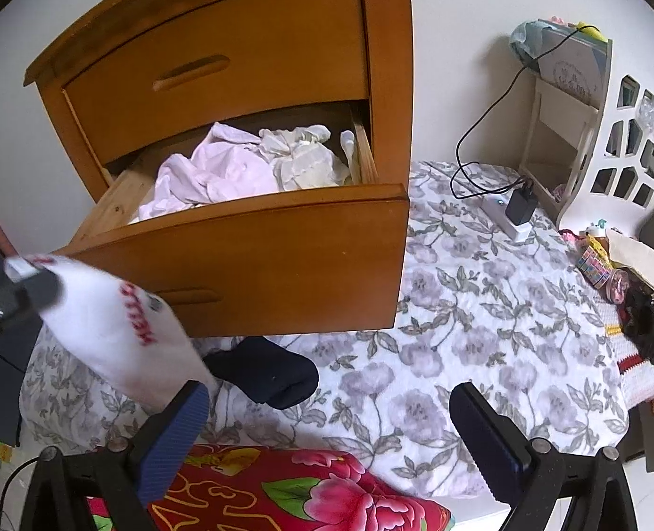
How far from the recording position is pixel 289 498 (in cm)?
14.9

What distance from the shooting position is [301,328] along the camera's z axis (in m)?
0.26

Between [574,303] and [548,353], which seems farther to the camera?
[574,303]

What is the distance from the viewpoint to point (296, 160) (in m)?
0.26

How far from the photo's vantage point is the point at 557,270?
42.1 cm

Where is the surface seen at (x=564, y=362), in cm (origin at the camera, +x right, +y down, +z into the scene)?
(36.3, 13.4, 31.0)

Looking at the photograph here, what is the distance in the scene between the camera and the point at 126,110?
0.858 feet

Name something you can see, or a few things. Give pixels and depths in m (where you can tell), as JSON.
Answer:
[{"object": "open drawer", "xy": [246, 267], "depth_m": 0.200}, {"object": "floral bedspread", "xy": [486, 343], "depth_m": 0.356}, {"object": "white sock", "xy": [128, 338]}, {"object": "dark sock", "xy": [269, 375], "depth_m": 0.334}]

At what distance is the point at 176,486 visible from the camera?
14.0cm

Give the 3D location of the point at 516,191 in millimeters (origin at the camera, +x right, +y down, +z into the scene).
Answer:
(343, -145, 435)

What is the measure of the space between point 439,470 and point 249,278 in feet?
0.98

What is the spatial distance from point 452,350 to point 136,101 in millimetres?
528

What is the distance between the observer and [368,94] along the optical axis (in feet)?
0.91

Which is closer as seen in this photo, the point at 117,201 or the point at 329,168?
the point at 329,168

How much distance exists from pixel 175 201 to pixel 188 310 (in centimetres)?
11.0

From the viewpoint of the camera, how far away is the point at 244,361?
34.9 centimetres

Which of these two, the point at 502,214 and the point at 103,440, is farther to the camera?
the point at 502,214

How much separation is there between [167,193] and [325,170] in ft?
0.54
